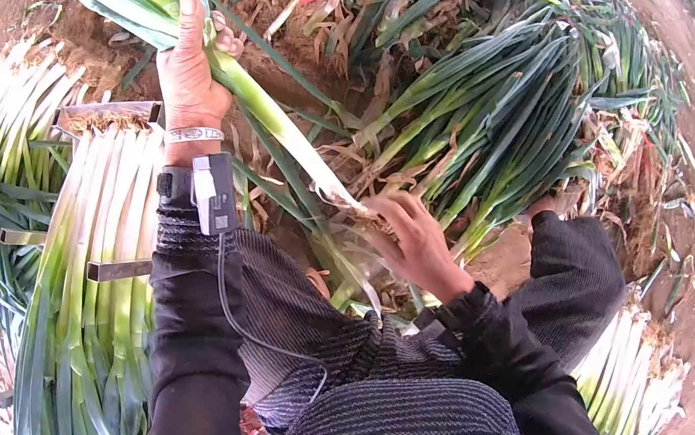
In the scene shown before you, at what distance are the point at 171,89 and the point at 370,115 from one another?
614mm

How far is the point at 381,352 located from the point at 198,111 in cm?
37.8

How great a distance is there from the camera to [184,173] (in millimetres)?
264

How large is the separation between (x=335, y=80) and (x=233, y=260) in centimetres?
66.9

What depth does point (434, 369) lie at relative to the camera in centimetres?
38.9

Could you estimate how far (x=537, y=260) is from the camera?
57.3 cm

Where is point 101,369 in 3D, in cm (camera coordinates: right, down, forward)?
(-43.8, 27.5, 38.8)

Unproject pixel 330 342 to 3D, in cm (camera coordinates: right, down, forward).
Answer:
(-2.0, 16.4, 39.1)

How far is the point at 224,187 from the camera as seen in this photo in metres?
0.25

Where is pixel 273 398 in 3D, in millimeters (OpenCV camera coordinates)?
(-93, 237, 355)

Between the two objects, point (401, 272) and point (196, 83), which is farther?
point (401, 272)

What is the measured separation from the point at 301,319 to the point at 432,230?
196 millimetres

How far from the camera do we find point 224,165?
0.25 m

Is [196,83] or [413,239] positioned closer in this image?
[196,83]

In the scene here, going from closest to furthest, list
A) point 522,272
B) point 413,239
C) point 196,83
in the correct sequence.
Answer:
1. point 196,83
2. point 413,239
3. point 522,272

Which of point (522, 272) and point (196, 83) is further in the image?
point (522, 272)

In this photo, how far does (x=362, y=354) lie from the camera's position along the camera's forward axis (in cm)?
40.1

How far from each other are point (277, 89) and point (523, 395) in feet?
2.86

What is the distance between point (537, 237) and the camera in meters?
0.64

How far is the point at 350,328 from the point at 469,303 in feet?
0.53

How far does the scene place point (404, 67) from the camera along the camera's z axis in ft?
2.50

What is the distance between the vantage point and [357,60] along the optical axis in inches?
31.64

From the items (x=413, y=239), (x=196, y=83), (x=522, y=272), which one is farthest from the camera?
(x=522, y=272)
